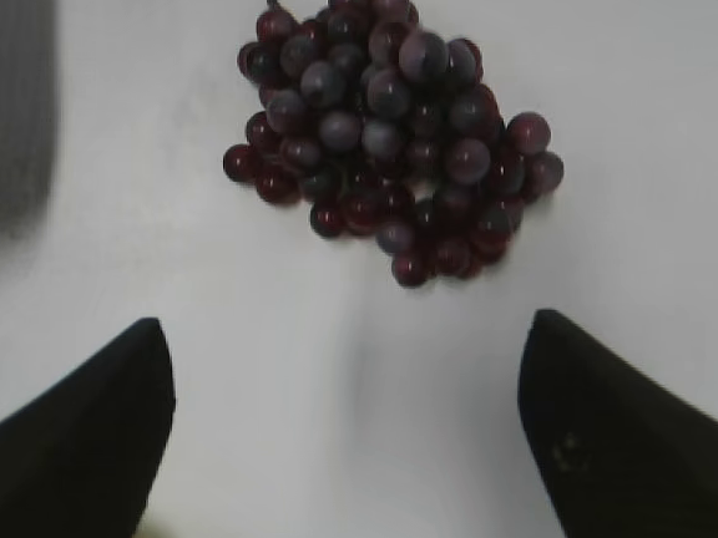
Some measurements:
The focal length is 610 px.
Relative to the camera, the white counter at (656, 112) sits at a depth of 28.0cm.
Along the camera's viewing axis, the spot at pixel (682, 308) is 27.9cm out.
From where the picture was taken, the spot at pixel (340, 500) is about 27.3cm away.
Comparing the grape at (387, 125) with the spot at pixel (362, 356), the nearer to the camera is the grape at (387, 125).
